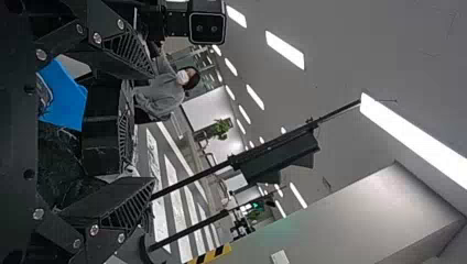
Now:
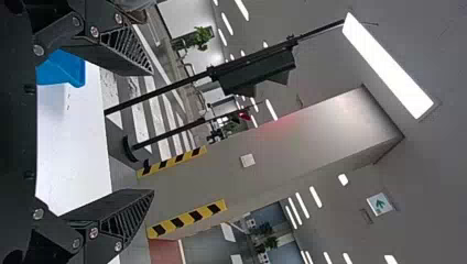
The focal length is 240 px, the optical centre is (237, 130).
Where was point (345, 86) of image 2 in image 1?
[375, 165]
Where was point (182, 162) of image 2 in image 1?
[203, 263]
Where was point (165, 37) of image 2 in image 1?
[188, 131]
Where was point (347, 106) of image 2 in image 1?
[384, 186]
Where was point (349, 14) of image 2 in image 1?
[364, 94]
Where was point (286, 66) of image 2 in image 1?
[309, 149]
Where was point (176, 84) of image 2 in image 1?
[198, 175]
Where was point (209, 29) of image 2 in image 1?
[228, 120]
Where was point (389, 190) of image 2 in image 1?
out of view
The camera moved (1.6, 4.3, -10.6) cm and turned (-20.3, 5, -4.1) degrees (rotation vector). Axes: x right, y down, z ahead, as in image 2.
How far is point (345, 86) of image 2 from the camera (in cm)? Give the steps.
Match in image 1: (375, 165)
Lens distortion: small
Without the rotation = (375, 165) rotated by (20.3, -5, 4.1) degrees = (349, 88)
Disparity in x = 349 - 345 = 4 px, too small to triangulate
Depth ~ 307.2 cm
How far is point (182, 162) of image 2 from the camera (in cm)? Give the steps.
Match in image 1: (203, 263)
Lens distortion: small
Without the rotation = (203, 263) rotated by (20.3, -5, 4.1) degrees = (181, 165)
Disparity in y = 165 - 162 = 3 px, too small to triangulate
Depth ~ 256.0 cm
